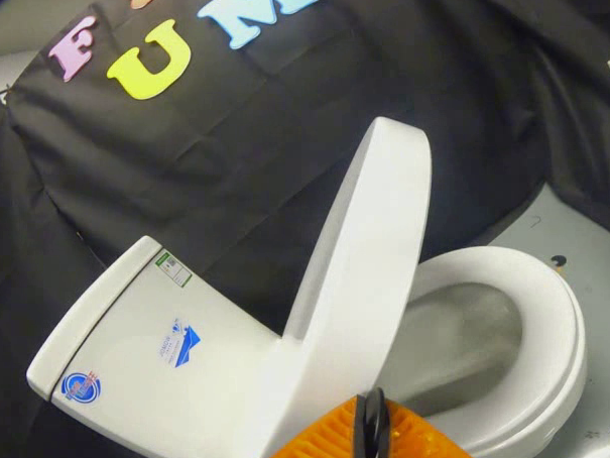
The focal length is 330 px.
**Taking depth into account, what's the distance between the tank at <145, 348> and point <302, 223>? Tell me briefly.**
About 73.8 centimeters apart.

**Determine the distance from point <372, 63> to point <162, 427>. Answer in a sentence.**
I'd say 114.1 centimeters.

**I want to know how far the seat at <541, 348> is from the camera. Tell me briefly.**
23.3 centimeters.

